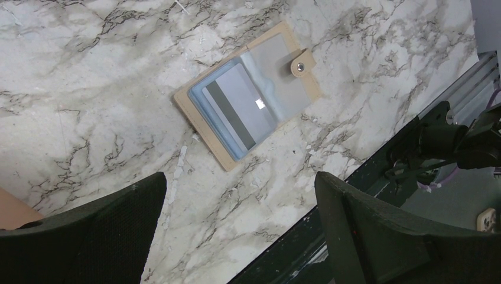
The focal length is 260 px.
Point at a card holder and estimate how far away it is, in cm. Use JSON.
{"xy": [251, 93], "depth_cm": 28.7}
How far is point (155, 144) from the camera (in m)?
0.256
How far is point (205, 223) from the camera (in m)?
0.291
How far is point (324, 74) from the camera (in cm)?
35.0
